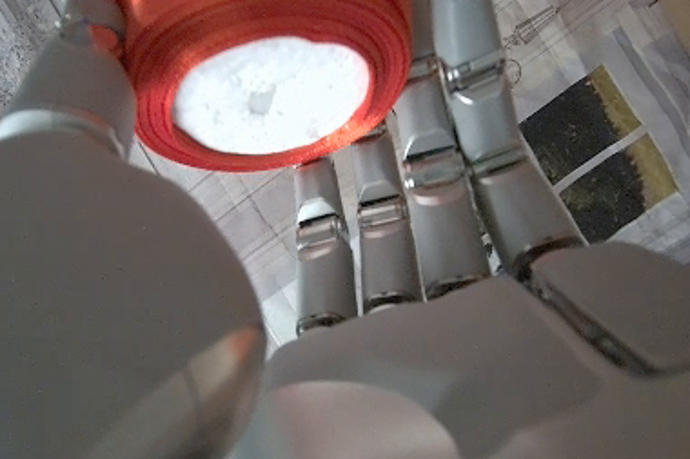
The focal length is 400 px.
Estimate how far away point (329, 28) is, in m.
0.087
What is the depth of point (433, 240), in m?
0.105
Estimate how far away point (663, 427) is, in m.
0.047
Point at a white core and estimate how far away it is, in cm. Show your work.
Position in the image: (271, 93)
Edges: (177, 95), (365, 95)
Apparent size = 365 - 177 = 188 px
Actual size ≈ 4.8 cm
Distance from the camera = focal length * actual size / apparent size = 400 * 4.8 / 188 = 10.2 cm
